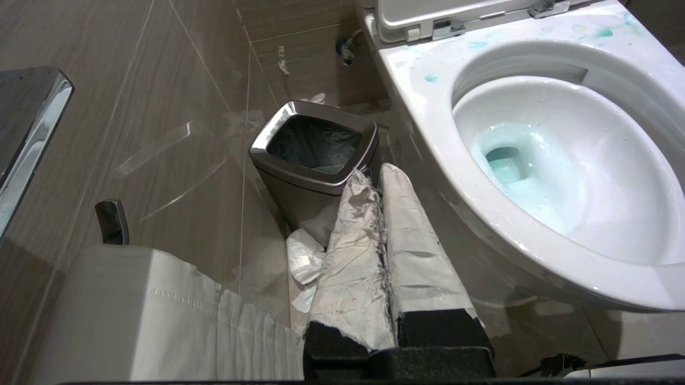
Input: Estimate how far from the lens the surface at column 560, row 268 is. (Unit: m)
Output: It's roughly 0.348 m from the lens.
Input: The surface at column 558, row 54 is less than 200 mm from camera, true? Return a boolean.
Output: false
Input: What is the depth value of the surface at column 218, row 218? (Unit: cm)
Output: That's 47.1 cm.
